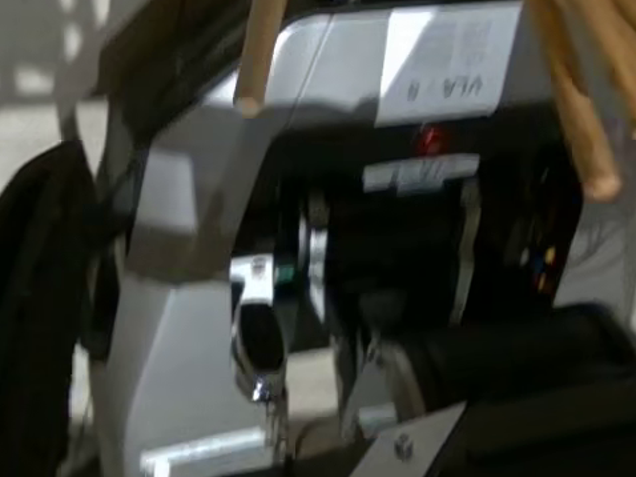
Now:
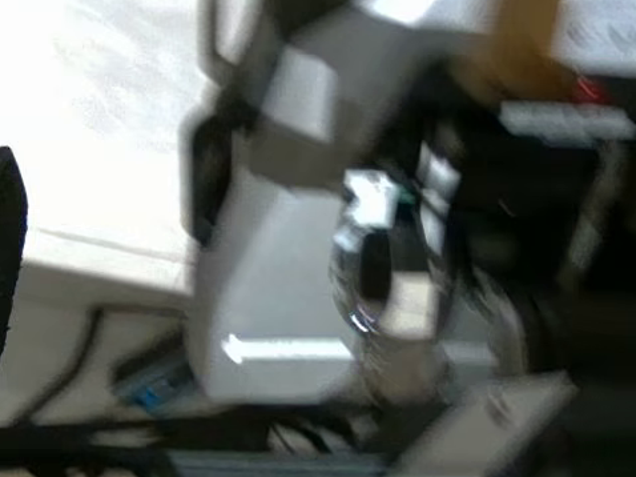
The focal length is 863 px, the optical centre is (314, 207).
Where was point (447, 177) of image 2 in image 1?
[323, 246]
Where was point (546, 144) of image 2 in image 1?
[399, 195]
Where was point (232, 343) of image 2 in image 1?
[146, 454]
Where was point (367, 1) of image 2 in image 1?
[217, 95]
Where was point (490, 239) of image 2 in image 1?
[376, 297]
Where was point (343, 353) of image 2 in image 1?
[256, 437]
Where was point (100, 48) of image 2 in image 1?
out of view
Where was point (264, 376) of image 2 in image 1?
out of view
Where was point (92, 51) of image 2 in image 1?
out of view
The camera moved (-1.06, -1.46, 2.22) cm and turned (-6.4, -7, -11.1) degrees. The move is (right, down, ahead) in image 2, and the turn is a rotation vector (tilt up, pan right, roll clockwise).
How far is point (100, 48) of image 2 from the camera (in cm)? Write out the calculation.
Same point in image 1: out of view, so can't triangulate
Estimated depth ≈ 87.5 cm
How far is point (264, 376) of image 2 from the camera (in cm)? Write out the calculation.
Same point in image 1: out of view, so can't triangulate
Estimated depth ≈ 87.8 cm
